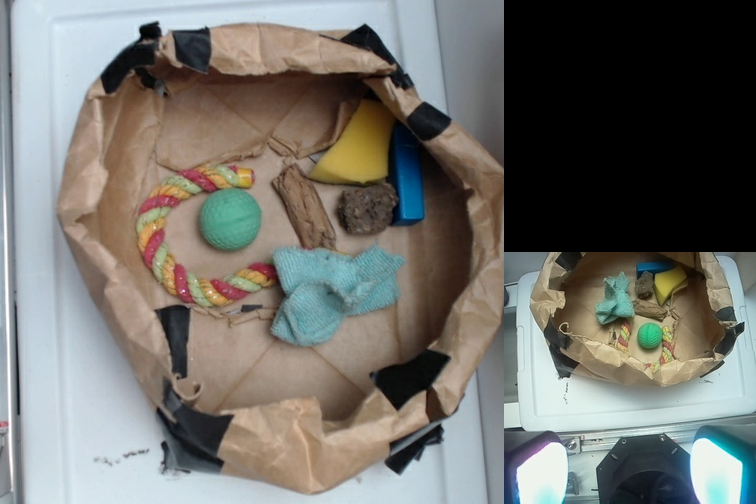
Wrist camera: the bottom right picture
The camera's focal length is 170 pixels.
1. What is the distance between the camera and the blue cloth at [613, 298]? [centimetres]
25.9 cm
2. Tell me the distance from the camera to the surface at [648, 270]. [centimetres]
28.2 cm
3. Checking: how far is the surface at [666, 354] from my camera right now? [centimetres]
28.7 cm
4. Tell me if the surface at [648, 417] is nearer to the camera than 14 cm.
no
5. What's the camera depth reading for the surface at [613, 316]? [centimetres]
27.0 cm
6. How far away from the viewer does the surface at [659, 396] sit? [centimetres]
28.4 cm
7. Report the point-to-point distance between the blue cloth at [613, 298] and the surface at [724, 418]. [centimetres]
26.2 cm
8. What's the depth to the surface at [724, 418]? [centimetres]
28.5 cm
